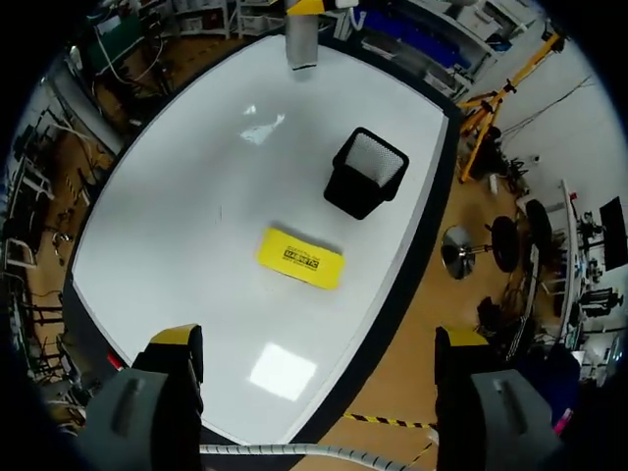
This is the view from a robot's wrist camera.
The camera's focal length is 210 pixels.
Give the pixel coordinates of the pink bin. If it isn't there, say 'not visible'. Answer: not visible
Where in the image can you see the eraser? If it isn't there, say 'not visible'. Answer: (301, 257)
